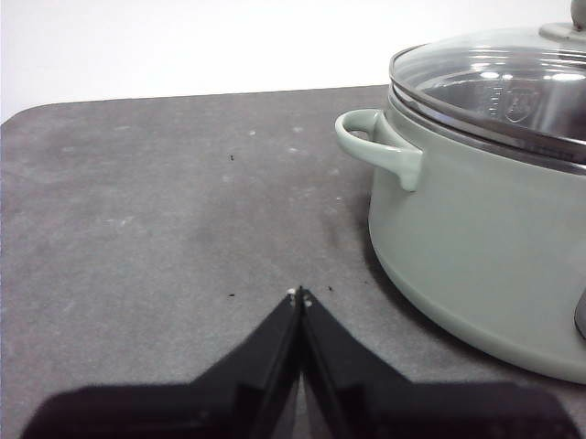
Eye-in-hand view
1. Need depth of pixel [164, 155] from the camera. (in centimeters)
That's 52.4 cm.
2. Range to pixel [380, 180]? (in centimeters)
Pixel [380, 180] sits about 28.4 cm away.
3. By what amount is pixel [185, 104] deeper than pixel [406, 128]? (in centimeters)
Looks like 46.7 cm.
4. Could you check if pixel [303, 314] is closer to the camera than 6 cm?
No
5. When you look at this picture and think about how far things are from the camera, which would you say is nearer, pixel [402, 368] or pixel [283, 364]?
That would be pixel [283, 364].
